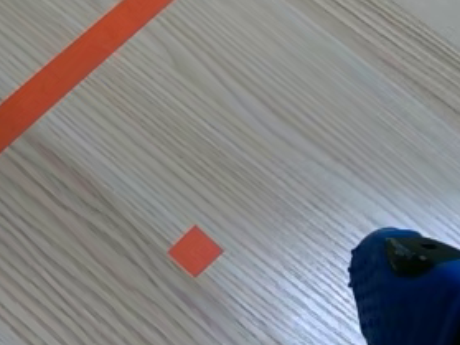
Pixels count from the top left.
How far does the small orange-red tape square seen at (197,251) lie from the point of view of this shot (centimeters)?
31.5 cm

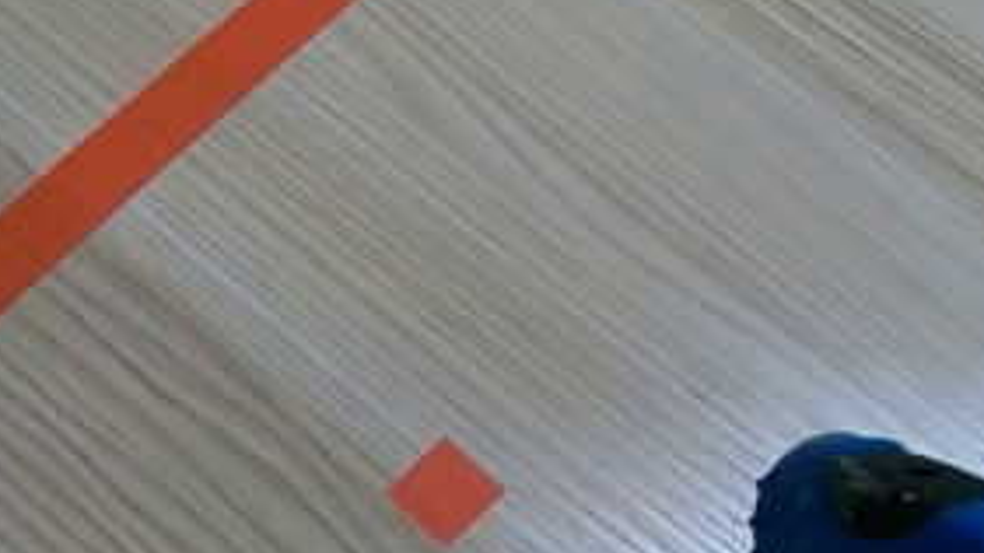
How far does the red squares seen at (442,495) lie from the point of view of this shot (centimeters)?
31.5 cm

